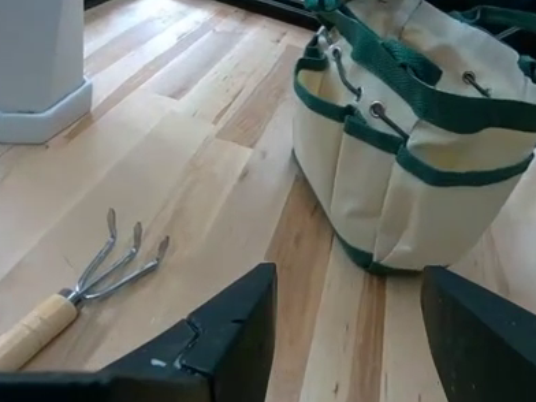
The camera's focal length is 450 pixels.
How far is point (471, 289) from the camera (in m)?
0.089
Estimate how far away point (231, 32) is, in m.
0.573
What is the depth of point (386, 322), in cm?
28.6
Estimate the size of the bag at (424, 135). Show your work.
Real size ≈ 15.8 cm
Opposite edges: (294, 119), (532, 150)
Size in pixels = √((532 − 294)² + (150 − 119)²) = 240 px
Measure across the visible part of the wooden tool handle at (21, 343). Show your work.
Real size ≈ 1.7 cm
Opposite edges: (11, 330), (32, 356)
Size in pixels = √((32 − 11)² + (356 − 330)²) = 33 px
